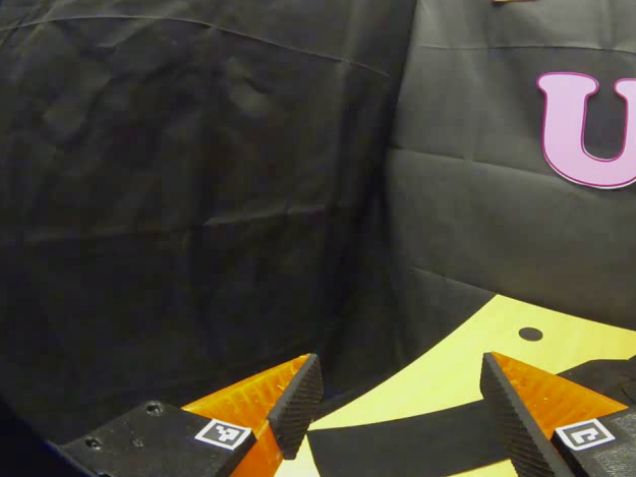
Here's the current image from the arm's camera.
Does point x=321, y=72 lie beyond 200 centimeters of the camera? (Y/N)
N
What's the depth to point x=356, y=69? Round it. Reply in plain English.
The range from the camera to point x=356, y=69 is 72 centimeters.
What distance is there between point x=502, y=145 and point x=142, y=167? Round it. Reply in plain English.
Point x=142, y=167 lies at a distance from point x=502, y=145 of about 79 centimeters.
